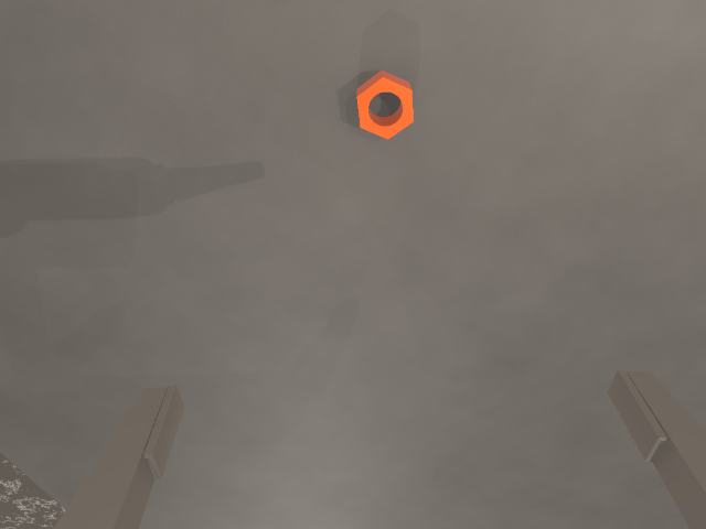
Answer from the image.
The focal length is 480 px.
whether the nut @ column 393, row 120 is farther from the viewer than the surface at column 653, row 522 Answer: no
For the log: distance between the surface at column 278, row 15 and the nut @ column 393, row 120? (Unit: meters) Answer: 0.070 m
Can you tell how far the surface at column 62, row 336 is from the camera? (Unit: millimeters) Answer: 335 mm
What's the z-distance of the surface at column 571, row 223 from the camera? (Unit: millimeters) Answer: 280 mm
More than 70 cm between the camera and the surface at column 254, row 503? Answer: no
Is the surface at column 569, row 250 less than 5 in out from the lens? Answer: no
